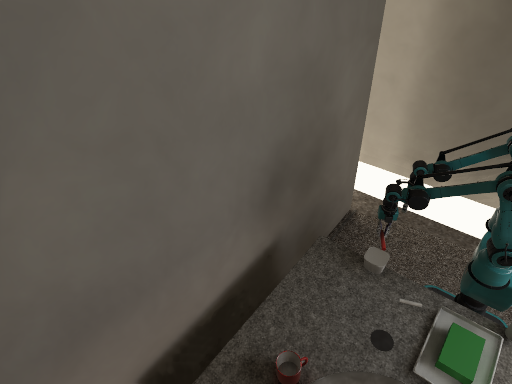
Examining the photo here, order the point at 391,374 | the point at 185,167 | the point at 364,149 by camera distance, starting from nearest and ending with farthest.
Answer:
the point at 185,167, the point at 391,374, the point at 364,149

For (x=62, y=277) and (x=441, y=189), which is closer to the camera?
(x=62, y=277)

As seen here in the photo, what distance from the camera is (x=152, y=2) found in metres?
0.942

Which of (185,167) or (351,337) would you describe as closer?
(185,167)

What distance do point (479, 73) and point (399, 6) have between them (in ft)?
2.835

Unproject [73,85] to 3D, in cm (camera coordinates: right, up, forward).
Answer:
(-47.2, 27.5, 86.0)

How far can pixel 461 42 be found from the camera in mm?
2679

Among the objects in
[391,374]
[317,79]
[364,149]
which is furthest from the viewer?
[364,149]

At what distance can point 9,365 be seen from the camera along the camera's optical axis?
101.9 centimetres

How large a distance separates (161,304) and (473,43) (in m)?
2.954

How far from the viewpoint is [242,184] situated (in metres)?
1.647

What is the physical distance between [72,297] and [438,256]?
276.4 cm

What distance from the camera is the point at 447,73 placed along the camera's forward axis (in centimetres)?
286.0

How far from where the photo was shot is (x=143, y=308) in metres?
1.412

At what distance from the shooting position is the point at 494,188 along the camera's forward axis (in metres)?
1.305

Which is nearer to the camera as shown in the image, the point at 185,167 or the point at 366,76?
the point at 185,167

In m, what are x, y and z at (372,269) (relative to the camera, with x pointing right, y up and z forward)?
(0.616, -0.410, 1.758)

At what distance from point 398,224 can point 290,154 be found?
1742mm

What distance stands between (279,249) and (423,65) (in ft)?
6.924

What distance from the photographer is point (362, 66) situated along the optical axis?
224.8 cm

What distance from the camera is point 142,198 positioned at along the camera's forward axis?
118.2cm

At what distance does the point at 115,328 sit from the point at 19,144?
0.834 m

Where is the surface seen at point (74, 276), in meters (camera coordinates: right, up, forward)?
(-0.590, -0.275, 1.082)
